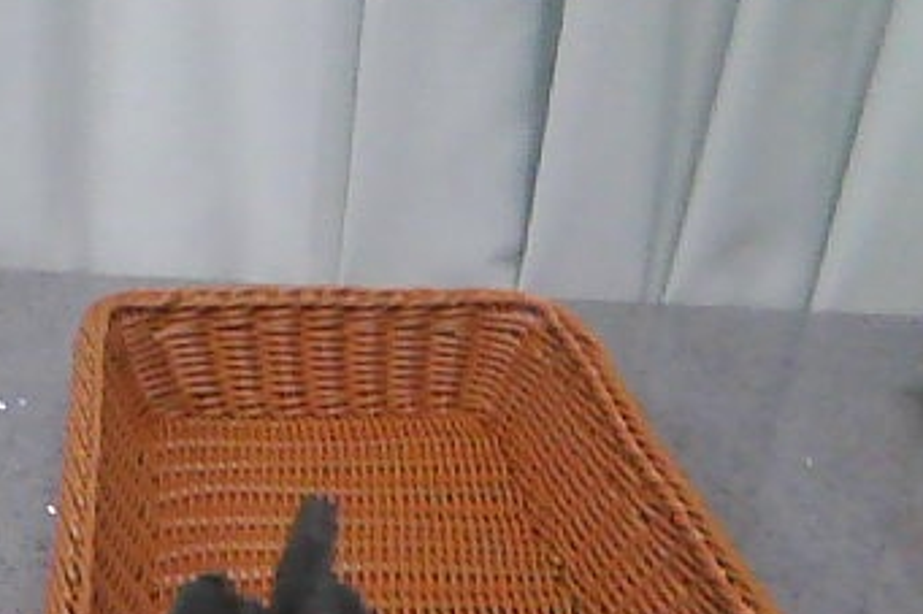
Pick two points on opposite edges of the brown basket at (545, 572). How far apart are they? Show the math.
Physical span ~ 24.8 cm
Edges: (60, 512), (760, 591)
Span in the image = sqrt((760 - 60)**2 + (591 - 512)**2) = 704 px
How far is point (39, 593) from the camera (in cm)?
54.3
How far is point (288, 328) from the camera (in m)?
0.659
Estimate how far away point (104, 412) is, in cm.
56.8
